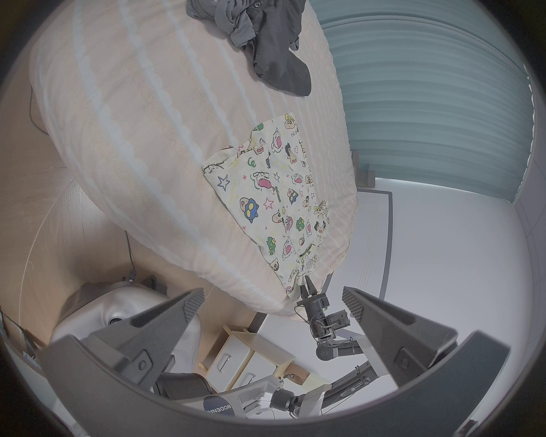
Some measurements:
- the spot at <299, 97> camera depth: 39.8 centimeters.
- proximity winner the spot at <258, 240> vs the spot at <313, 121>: The spot at <258, 240>.
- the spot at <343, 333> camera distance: 78.5 centimeters.
